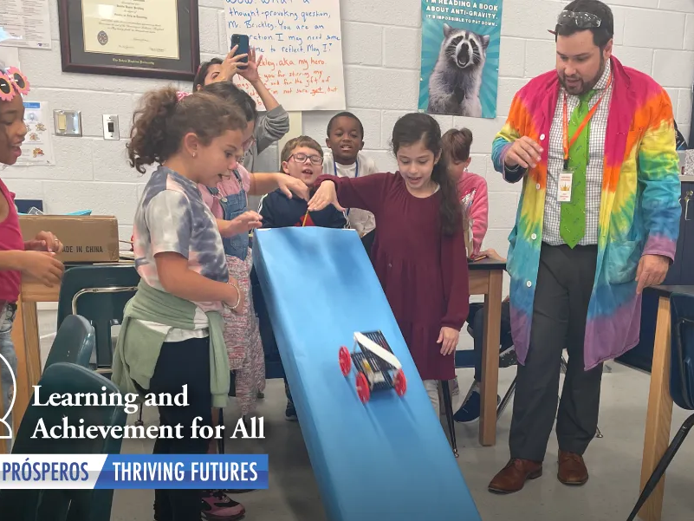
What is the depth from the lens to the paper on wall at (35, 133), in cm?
305.1
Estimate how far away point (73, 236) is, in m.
2.252
